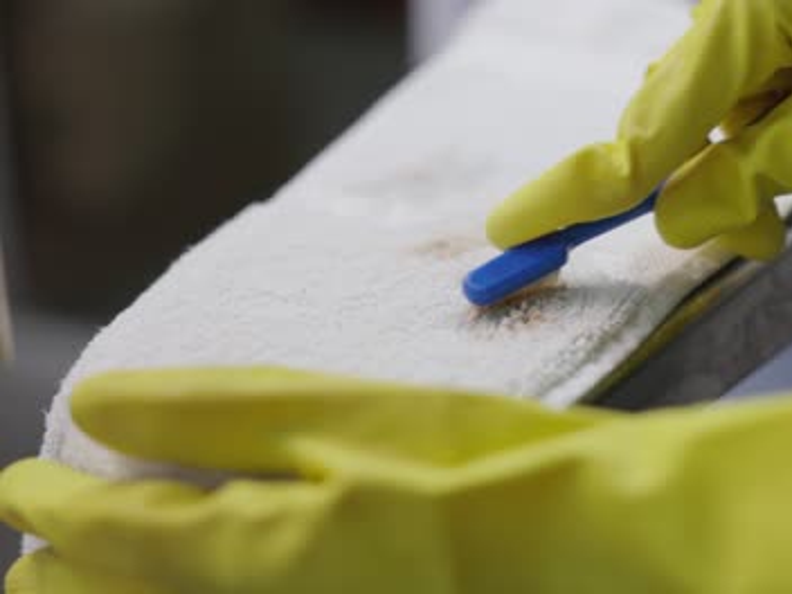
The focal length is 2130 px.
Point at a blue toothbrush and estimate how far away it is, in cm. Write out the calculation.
Pixel: (538, 257)
Edge pixels: (464, 295), (660, 190)
Apparent size = √((660 - 464)² + (295 - 190)²) = 222 px
Actual size ≈ 7.0 cm
Depth = focal length · actual size / apparent size = 2130 · 7.0 / 222 = 67.2 cm
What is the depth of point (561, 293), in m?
0.68
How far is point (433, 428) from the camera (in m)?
0.58
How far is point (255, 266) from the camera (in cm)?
69.2
